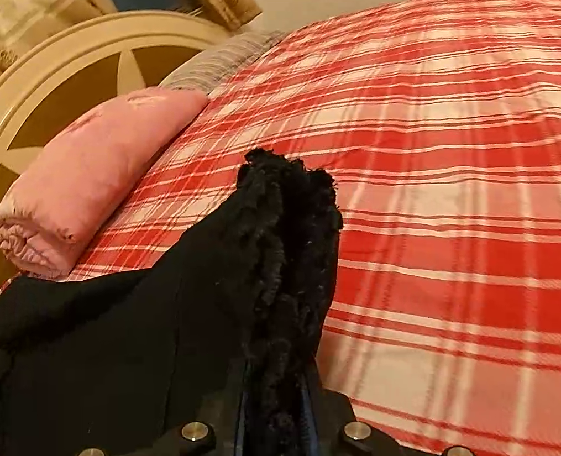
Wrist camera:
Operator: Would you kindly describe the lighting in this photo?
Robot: The lighting is warm and somewhat dim, with a yellowish tint.
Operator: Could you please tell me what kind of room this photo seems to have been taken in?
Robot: A bedroom.
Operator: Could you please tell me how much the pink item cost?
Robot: I can't tell from the photo.
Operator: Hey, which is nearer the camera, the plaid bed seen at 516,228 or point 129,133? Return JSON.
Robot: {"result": "plaid bed seen at 516,228"}
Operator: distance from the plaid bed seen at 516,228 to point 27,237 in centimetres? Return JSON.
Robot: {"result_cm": 79.2}
